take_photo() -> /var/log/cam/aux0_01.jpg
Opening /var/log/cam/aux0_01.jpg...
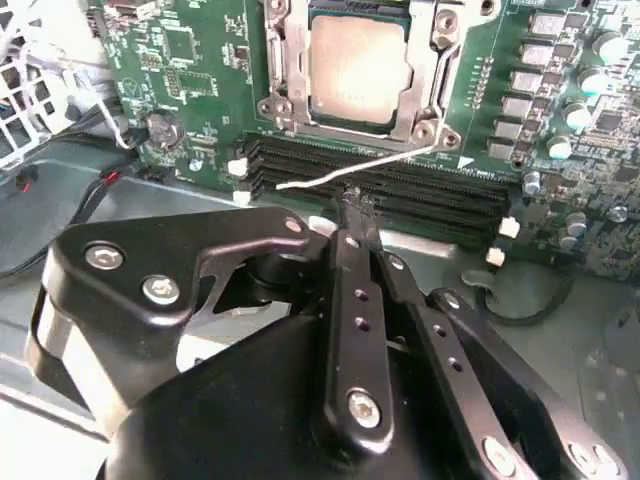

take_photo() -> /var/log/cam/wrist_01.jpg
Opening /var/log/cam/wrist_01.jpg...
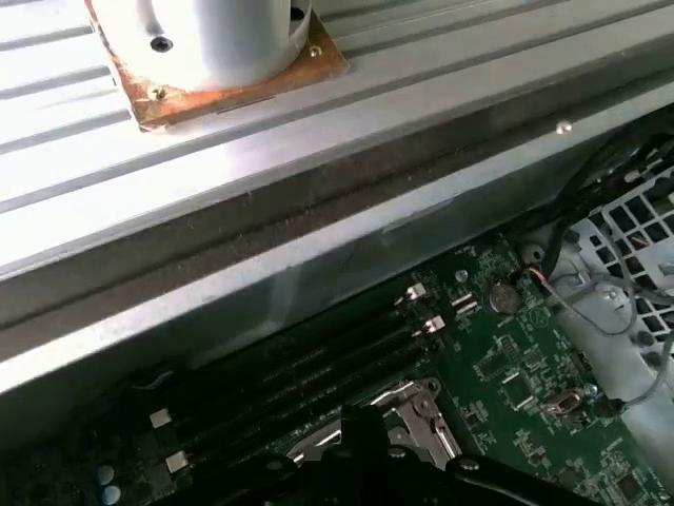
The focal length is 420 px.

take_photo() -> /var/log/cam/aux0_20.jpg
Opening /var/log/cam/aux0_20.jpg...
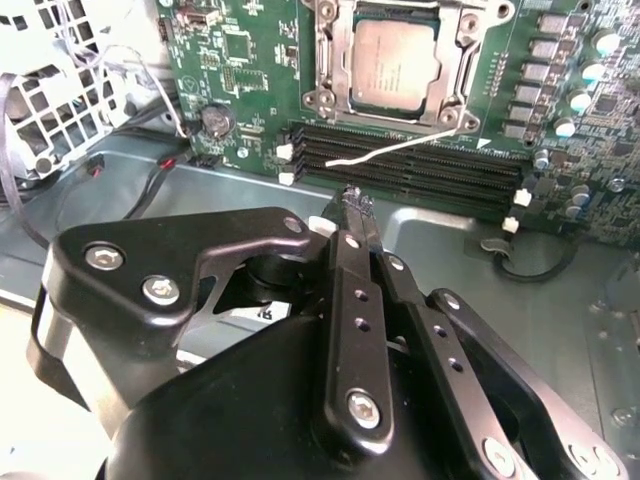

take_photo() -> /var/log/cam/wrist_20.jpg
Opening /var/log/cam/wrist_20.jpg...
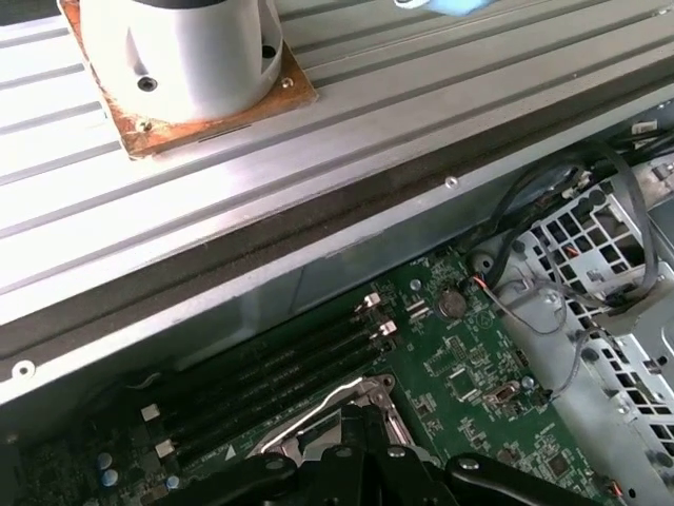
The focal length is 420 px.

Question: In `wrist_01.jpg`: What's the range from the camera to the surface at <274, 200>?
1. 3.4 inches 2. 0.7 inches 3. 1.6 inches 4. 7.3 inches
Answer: 1

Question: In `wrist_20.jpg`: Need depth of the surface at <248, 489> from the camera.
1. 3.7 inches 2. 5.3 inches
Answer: 1

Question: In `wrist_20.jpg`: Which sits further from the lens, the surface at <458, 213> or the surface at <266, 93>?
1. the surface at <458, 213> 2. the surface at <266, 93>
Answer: 2

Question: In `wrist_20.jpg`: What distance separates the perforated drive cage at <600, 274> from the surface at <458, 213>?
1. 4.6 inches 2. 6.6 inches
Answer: 1

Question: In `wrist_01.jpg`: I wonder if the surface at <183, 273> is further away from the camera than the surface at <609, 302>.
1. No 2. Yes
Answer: 1

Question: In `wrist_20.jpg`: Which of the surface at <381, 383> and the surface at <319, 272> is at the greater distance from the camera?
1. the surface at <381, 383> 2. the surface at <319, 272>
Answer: 1

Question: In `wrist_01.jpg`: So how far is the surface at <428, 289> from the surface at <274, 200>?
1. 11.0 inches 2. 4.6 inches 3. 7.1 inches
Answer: 3

